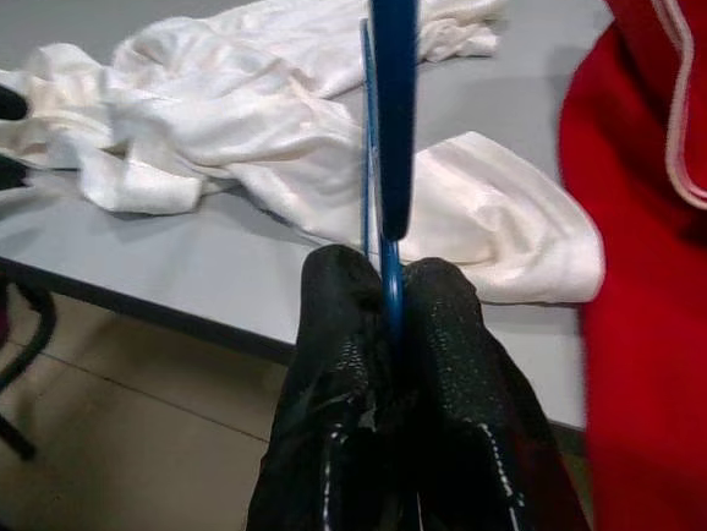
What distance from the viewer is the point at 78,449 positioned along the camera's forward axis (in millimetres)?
889

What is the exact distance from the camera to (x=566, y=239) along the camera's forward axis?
0.206m

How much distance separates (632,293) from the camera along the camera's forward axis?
194 millimetres

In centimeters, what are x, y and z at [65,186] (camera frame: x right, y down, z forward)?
(-17.4, -4.8, 29.8)

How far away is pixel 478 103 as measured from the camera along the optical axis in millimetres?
348

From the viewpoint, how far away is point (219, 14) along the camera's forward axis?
0.512 meters

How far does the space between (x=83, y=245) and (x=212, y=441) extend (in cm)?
70.6

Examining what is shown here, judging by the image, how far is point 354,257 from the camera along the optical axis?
0.089m

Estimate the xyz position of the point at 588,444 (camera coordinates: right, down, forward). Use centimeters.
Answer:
(7.6, 5.8, 15.7)

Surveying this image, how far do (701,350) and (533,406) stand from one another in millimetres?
146

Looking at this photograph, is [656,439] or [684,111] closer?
[656,439]

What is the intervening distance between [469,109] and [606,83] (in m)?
0.093

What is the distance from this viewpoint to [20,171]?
0.903ft

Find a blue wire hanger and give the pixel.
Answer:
(392, 109)

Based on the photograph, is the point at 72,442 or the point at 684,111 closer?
the point at 684,111

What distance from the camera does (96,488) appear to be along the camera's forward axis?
0.841 m

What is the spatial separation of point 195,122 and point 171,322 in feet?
0.372

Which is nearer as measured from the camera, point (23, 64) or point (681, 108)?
point (681, 108)
